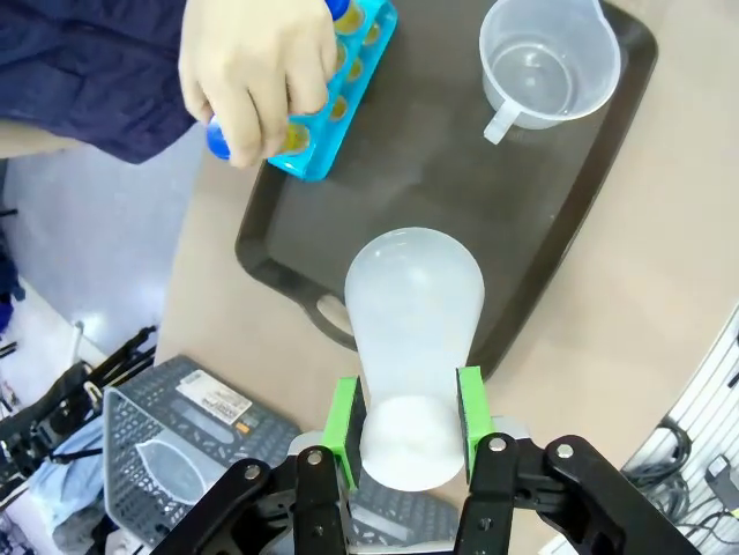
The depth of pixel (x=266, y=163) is 38 centimeters.
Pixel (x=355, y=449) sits 13 centimeters from the camera.
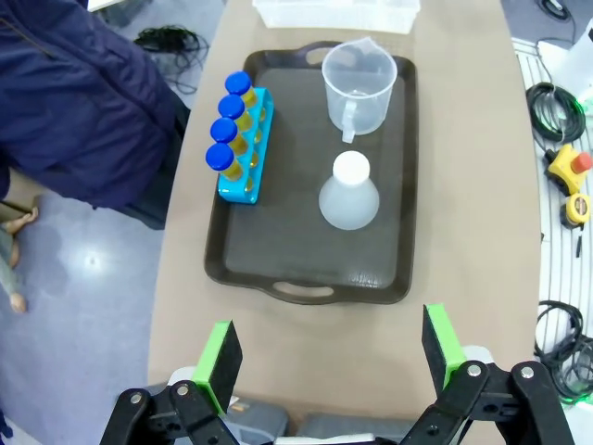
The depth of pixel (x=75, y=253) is 159 centimeters.
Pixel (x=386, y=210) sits 47 centimeters from the camera.
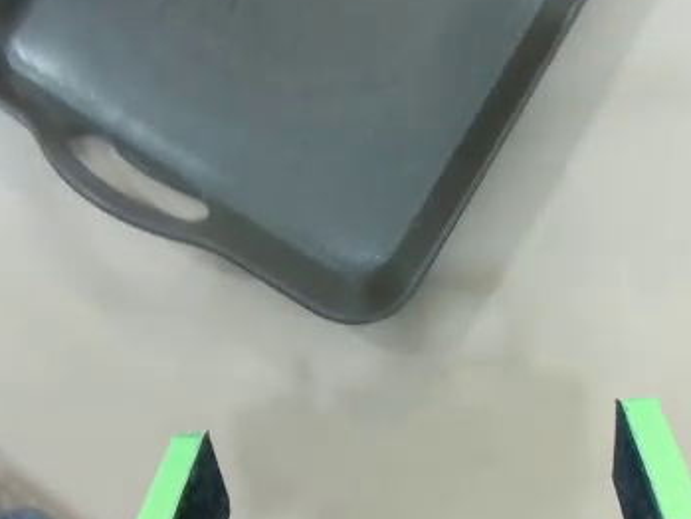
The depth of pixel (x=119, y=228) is 35 centimeters.
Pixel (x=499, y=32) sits 33 centimeters from the camera.
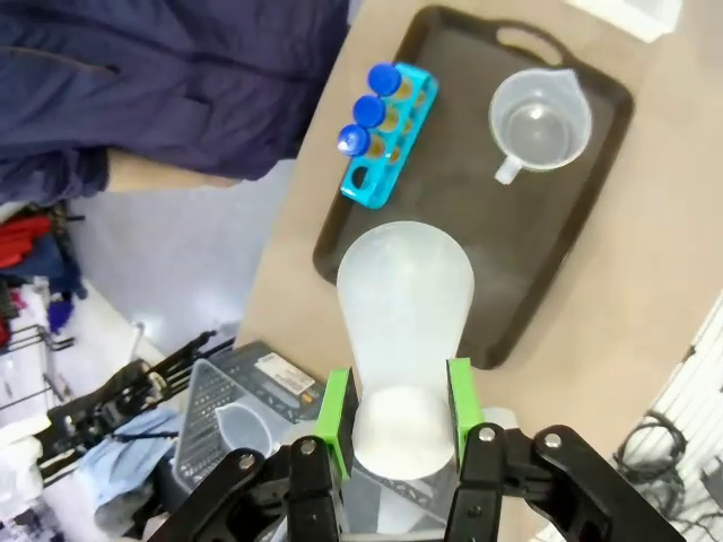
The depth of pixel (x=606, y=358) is 46 centimeters.
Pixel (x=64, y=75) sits 32 centimeters from the camera.
